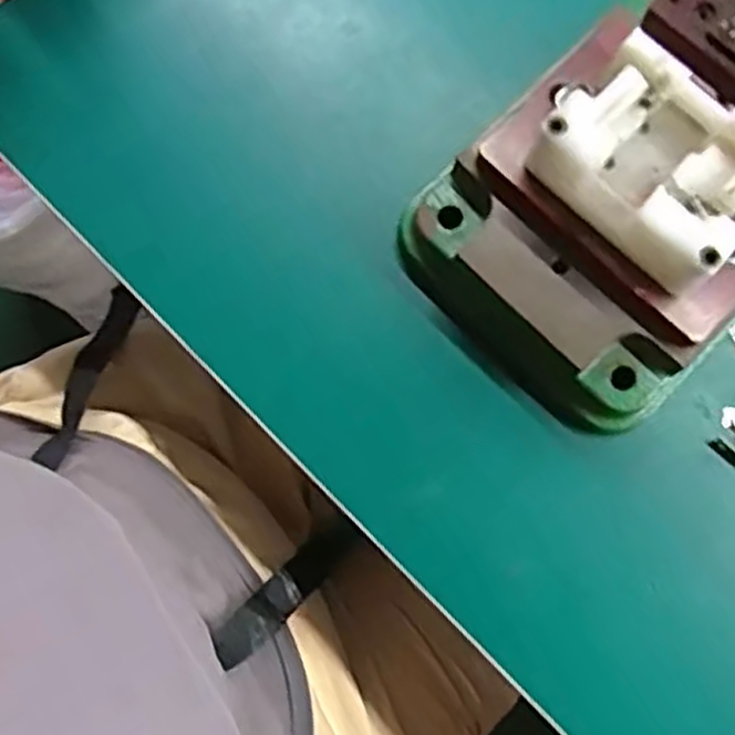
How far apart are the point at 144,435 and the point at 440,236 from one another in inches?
8.93

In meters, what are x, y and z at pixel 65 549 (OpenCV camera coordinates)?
(-0.106, 0.064, 0.289)

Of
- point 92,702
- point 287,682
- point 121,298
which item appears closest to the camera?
point 92,702

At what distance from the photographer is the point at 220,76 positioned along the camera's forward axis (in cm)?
46.8

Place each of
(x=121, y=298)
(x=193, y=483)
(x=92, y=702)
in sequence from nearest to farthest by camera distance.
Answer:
(x=92, y=702), (x=193, y=483), (x=121, y=298)

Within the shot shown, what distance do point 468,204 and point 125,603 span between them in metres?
0.248

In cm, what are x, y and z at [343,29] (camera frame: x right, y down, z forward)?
(-1.4, -19.4, 47.4)

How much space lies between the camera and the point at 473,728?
21.86 inches

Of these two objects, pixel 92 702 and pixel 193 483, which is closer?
pixel 92 702

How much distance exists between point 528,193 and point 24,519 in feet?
0.876

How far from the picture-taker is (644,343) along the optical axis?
0.401 m

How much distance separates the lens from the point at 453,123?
0.474m

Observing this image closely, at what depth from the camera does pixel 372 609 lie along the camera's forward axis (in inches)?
21.73

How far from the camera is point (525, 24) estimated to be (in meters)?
0.489

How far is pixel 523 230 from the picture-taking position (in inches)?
15.91

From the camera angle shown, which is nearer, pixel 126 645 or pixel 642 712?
pixel 126 645

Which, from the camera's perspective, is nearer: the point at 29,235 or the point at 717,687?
the point at 717,687

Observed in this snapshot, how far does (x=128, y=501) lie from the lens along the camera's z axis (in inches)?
18.01

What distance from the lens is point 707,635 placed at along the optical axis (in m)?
0.405

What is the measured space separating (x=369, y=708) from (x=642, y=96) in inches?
14.88

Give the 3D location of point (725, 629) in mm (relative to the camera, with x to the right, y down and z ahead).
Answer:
(177, 129, 406)

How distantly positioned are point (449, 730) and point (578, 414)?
0.253 m

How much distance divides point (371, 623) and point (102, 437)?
0.211m
